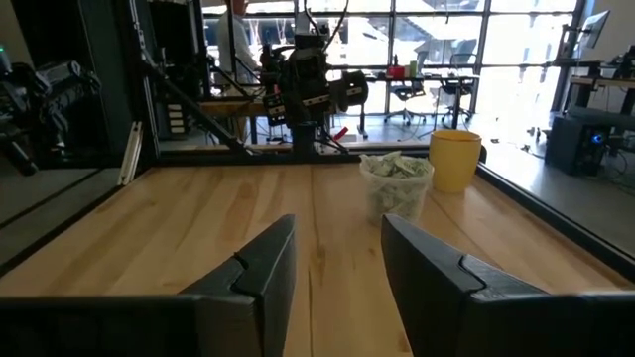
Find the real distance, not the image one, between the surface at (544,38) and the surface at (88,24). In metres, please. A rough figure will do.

Around 5.06 metres

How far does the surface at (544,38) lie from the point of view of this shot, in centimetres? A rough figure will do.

Around 413 centimetres

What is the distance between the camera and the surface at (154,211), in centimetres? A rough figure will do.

Around 53 centimetres

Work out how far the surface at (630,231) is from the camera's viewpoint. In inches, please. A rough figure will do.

Around 80 inches

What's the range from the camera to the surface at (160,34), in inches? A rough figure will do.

Around 121 inches

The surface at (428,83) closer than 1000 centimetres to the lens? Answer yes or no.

Yes

